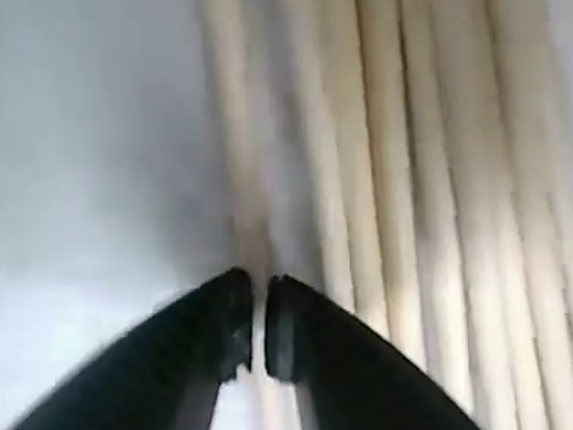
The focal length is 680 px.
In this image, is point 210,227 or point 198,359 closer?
point 198,359

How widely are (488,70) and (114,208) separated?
0.08 m

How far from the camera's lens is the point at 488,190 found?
5.51 inches

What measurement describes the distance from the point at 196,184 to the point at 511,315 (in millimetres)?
73

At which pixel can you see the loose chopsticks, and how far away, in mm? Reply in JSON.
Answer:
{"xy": [424, 131], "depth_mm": 136}

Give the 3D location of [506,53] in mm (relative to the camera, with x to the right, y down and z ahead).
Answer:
(43, -31, 132)

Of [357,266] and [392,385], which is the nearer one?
[392,385]

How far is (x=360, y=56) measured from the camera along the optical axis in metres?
0.13

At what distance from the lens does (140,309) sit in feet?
0.51

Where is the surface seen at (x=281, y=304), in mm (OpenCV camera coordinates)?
(-1, 17, 130)

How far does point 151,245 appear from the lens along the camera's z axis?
15.0 cm

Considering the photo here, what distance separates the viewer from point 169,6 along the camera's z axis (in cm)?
13.1

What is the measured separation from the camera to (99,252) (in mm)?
148

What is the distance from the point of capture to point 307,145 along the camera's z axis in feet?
0.45

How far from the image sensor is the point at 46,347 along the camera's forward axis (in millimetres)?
154

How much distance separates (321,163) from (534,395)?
7.3cm
